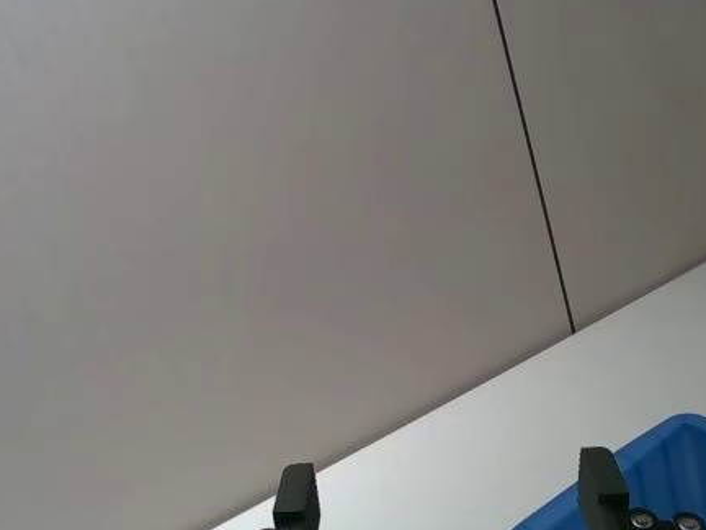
Query: Not the pixel distance, the real one: how far is the point at (177,200) from the point at (105,179)? No need to be exact. Tell me briefly.
Result: About 50 mm, straight-line.
Query: Which is farther away in this picture, the point at (515,309) or the point at (113,501)? Answer in a sentence.
Result: That's the point at (515,309).
Query: is the point at (350,273) closer than 1000 mm to the camera
Result: Yes
